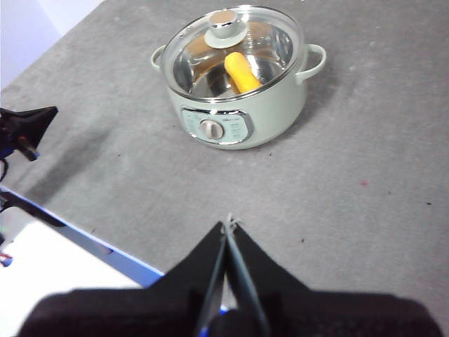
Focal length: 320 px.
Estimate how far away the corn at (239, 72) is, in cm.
56.0
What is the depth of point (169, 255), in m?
0.48
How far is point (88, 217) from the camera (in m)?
0.55
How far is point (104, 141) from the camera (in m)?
0.65
